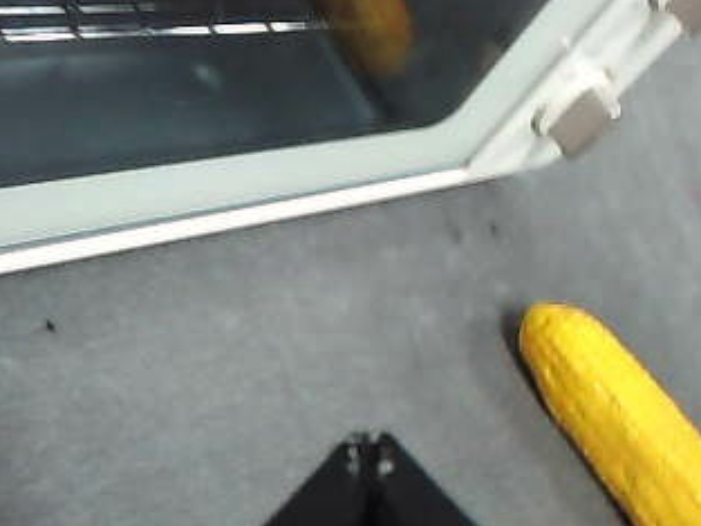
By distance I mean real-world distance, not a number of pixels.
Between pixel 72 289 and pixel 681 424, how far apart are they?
0.245m

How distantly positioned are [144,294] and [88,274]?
0.83 inches

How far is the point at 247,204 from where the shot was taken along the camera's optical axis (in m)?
0.371

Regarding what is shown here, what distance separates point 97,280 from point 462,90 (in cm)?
15.1

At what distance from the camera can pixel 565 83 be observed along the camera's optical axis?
0.405m

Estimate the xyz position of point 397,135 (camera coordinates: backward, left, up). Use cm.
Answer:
(-38.2, -1.8, 4.8)

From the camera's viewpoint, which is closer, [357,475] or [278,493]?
[357,475]

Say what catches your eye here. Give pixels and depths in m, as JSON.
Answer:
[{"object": "corn", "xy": [641, 446], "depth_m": 0.400}]

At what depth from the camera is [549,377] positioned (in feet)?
1.384

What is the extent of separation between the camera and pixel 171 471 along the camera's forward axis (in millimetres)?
341

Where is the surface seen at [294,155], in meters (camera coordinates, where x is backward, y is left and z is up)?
(-0.355, 0.020, 0.038)

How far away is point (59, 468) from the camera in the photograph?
0.326 metres

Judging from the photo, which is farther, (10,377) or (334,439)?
(334,439)

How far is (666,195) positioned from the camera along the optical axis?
561 millimetres

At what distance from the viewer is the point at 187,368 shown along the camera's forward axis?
0.367 meters

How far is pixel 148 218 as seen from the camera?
34.2 centimetres

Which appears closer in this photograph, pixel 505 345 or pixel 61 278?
pixel 61 278

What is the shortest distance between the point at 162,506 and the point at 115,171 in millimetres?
110
